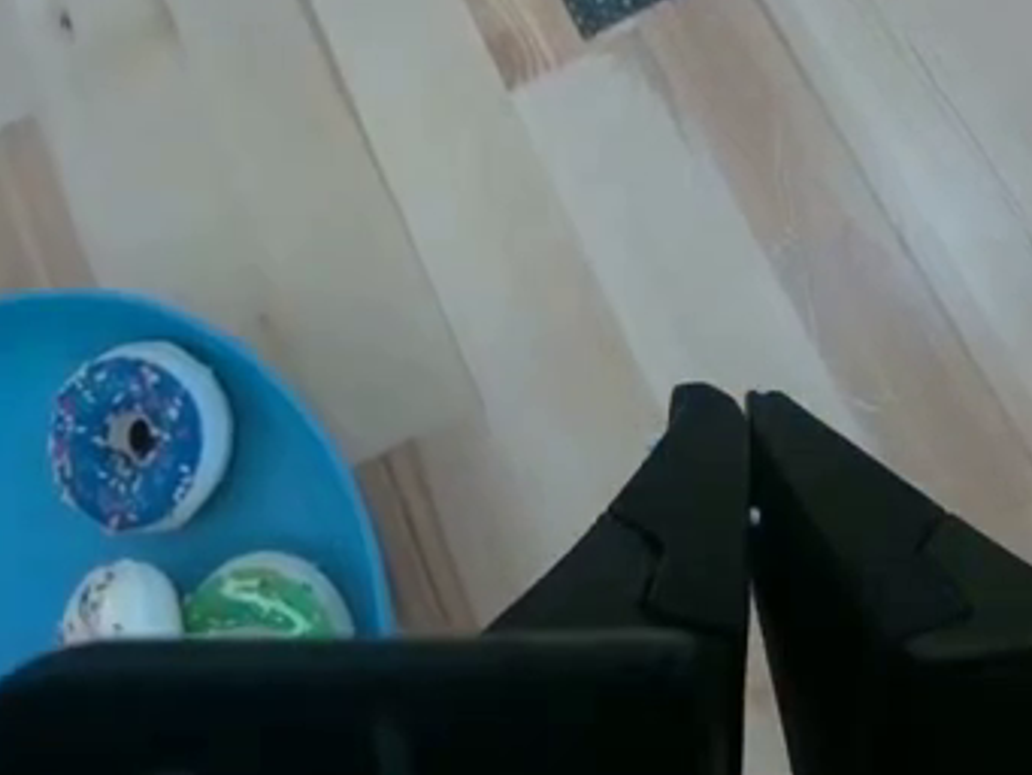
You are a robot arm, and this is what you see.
- What distance separates the small donut at (143, 422) from the camera? Report lengths in centimeters.
- It's 25.5cm away.
- I need the width of the small donut at (143, 422). Report lengths in centimeters.
- Looks like 5.0cm.
